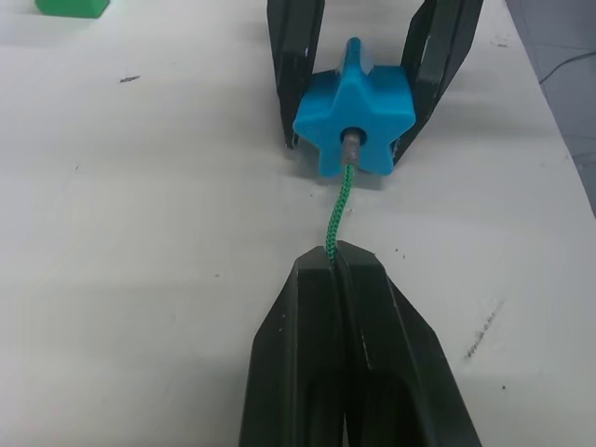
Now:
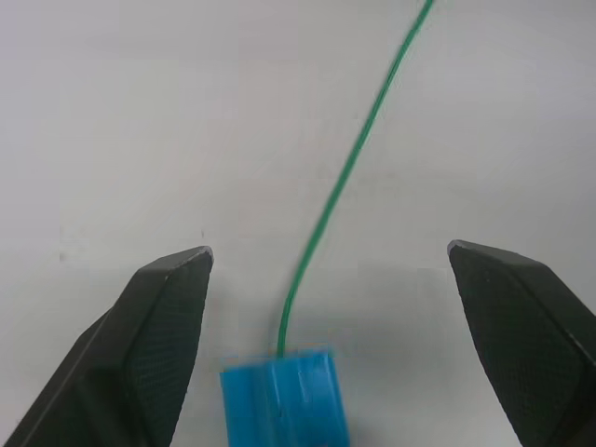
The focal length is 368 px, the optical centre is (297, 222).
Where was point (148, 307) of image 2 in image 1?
on the gripper
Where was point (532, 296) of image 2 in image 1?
on the gripper
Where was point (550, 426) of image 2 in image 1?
on the gripper
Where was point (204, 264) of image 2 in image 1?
on the gripper
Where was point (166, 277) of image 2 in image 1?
on the gripper
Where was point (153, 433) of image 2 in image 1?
on the gripper
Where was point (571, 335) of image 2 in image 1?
on the gripper
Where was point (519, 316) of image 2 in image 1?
on the gripper
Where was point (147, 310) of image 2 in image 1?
on the gripper
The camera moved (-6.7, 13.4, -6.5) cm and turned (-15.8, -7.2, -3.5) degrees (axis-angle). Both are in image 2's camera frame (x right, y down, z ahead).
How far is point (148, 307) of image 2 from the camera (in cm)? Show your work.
Same point in image 1: it moves with the camera, so can't triangulate
Depth ≈ 6.5 cm
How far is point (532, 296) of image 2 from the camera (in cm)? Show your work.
Same point in image 1: it moves with the camera, so can't triangulate
Depth ≈ 6.6 cm
